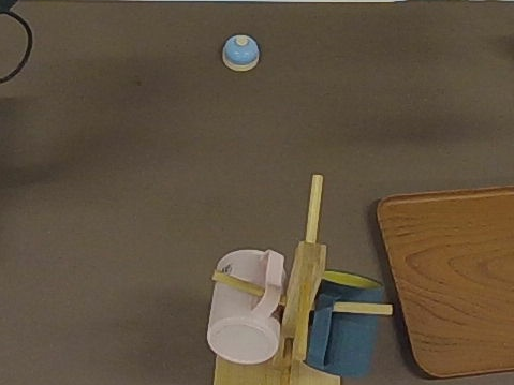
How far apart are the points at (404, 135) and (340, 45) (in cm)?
21.3
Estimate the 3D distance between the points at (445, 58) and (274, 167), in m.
0.39
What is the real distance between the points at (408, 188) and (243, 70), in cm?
34.1
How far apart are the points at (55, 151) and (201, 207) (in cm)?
25.3
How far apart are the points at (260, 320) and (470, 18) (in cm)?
79.5
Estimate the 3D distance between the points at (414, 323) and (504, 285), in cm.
14.8
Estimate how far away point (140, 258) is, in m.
0.94
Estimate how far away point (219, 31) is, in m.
1.20
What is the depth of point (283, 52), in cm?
117.2
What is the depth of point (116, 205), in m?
0.99
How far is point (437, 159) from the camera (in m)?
1.04
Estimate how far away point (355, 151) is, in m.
1.05
